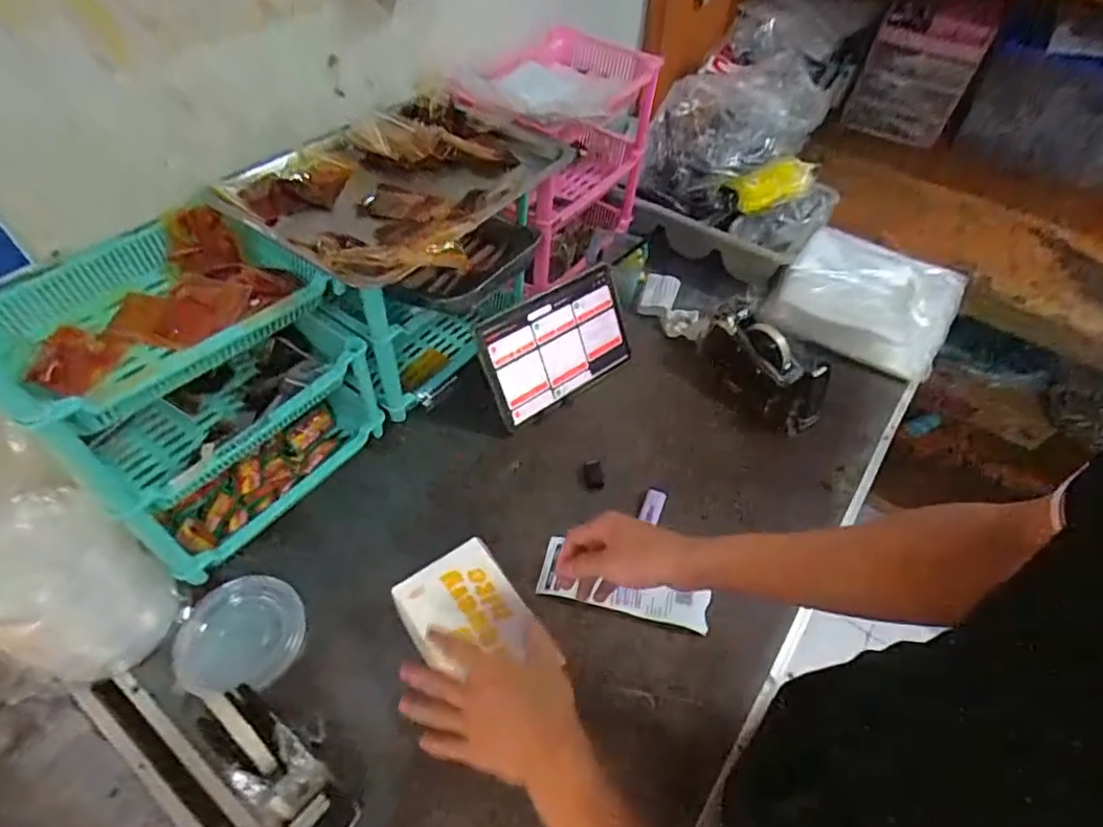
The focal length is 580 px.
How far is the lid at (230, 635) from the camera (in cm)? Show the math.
Opposite edges: (175, 635), (306, 635)
Physical size ≈ 14.7 cm
Size in the image = 306 - 175 = 131 px
Distance = focal length × physical size / size in the image = 580 × 14.7 / 131 = 65.1 cm
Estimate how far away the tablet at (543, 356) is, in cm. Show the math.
Opposite edges: (486, 379), (620, 313)
Physical size ≈ 22.4 cm
Size in the image = √((620 - 486)² + (379 - 313)²) = 149 px
Distance = focal length × physical size / size in the image = 580 × 22.4 / 149 = 87.2 cm
